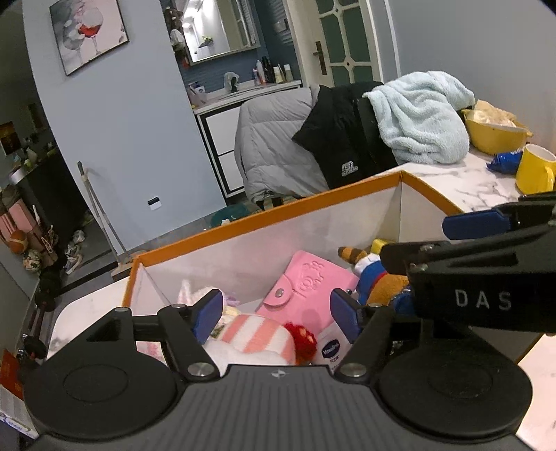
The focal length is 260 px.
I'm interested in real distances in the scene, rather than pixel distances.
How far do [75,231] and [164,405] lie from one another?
3.191 metres

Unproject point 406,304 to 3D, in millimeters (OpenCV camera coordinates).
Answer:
(80, 46, 144)

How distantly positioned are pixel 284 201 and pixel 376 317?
95.5 cm

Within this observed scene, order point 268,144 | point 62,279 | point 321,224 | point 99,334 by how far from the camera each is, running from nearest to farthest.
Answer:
point 99,334, point 321,224, point 268,144, point 62,279

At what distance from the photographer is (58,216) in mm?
2025

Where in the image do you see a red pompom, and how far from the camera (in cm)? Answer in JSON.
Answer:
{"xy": [303, 342], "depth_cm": 18.8}

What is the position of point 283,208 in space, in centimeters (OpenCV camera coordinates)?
(0.5, -2.2, 24.0)

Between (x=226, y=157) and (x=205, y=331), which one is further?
(x=226, y=157)

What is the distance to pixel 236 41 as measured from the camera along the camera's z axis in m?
1.709

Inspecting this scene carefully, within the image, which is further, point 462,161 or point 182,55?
point 182,55

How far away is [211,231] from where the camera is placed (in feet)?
0.766

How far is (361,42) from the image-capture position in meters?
1.046

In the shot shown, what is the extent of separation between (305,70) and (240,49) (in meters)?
0.667

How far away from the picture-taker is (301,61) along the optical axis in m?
1.472

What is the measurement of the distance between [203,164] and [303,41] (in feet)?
3.560

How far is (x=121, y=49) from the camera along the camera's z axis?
3.351ft

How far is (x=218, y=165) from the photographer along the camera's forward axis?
172.6cm

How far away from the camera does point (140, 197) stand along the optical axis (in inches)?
61.02
